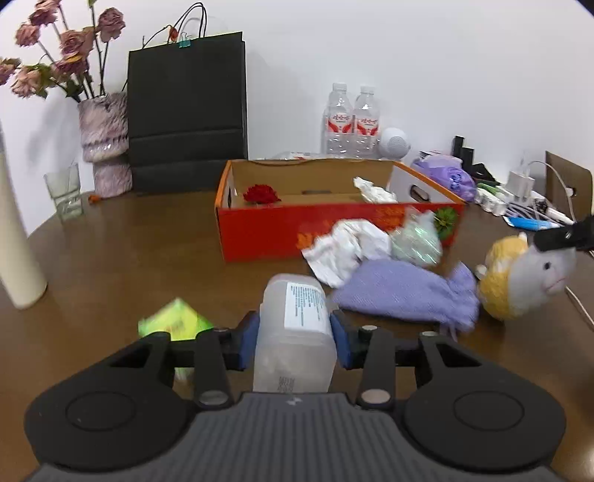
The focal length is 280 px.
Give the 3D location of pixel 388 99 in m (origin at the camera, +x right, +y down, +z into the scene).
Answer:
(0.231, -0.371, 0.590)

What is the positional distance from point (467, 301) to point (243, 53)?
56.0 centimetres

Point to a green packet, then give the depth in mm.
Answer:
(175,321), 208 mm

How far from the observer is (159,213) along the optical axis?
447 millimetres

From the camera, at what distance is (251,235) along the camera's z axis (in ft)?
0.992

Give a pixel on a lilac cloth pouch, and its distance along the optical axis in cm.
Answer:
(405,293), 23.1 cm

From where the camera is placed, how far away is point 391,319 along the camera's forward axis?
0.245 metres

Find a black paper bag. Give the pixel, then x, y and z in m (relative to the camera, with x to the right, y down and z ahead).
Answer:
[188,111], at (-0.209, -0.267, 0.463)

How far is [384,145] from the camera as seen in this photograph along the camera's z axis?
1.942 feet

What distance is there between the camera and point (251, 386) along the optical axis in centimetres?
17.8

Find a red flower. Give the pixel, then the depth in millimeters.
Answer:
[261, 195], 440 millimeters

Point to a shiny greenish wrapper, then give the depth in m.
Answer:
(418, 237), 0.274 m

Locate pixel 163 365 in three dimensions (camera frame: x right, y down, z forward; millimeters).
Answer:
(-41, 37, 75)

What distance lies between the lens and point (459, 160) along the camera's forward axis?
60.5 cm

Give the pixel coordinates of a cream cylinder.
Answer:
(15, 256)

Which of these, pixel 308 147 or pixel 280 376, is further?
pixel 308 147

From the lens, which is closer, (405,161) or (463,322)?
(463,322)

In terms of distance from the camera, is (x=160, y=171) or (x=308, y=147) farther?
(x=308, y=147)

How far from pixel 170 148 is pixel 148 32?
1.089ft

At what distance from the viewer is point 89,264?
1.003 feet

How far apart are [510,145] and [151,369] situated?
103.0cm

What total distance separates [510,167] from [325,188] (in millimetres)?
719

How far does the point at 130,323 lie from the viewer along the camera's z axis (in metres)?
0.227
